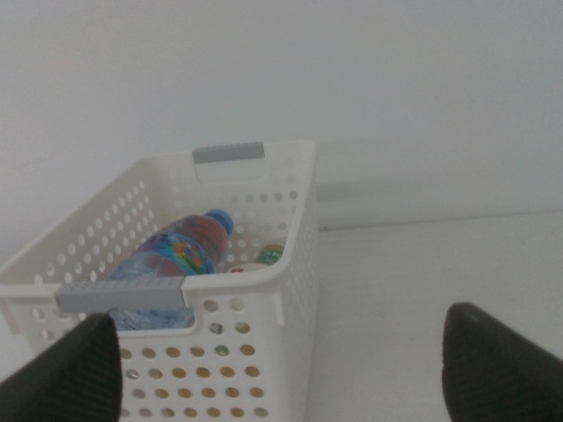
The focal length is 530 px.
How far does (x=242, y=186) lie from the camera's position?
20.37 inches

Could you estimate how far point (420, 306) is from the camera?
0.488 meters

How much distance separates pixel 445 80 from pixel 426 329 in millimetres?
278

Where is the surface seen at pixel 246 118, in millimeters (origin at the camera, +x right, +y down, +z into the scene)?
(-40, -106, 609)

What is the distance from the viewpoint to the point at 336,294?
0.521 metres

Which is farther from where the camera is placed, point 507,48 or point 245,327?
point 507,48

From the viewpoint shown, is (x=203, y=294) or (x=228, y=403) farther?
(x=228, y=403)

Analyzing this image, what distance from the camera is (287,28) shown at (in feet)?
1.859

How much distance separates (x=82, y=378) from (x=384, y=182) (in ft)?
1.857

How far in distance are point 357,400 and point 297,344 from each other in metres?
0.086

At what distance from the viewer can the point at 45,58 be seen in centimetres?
58.6

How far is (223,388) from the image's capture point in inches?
12.19

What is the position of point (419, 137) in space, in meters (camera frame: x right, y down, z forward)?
(0.156, -0.083, 0.610)

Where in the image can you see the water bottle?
[173,258]

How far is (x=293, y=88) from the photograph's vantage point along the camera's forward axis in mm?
592

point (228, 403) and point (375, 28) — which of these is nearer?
point (228, 403)

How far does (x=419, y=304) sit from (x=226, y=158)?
0.742ft

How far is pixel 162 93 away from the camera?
0.598 m

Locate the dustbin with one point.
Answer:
[242,340]
